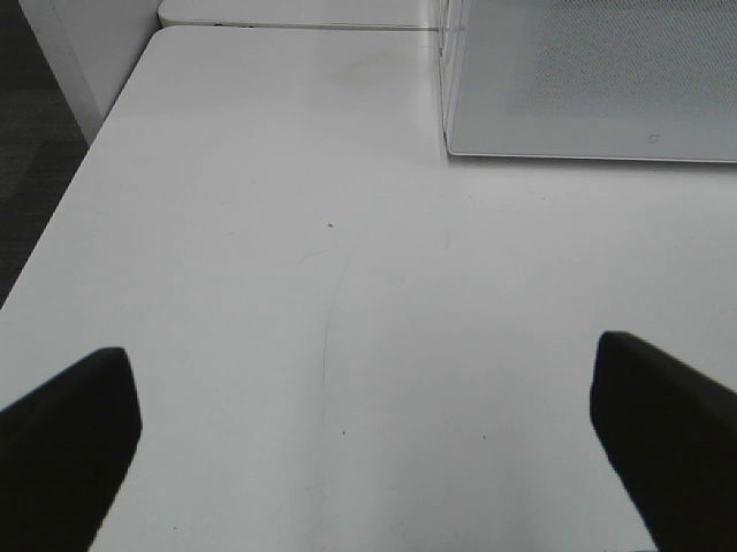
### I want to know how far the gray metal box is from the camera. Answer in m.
~0.46 m

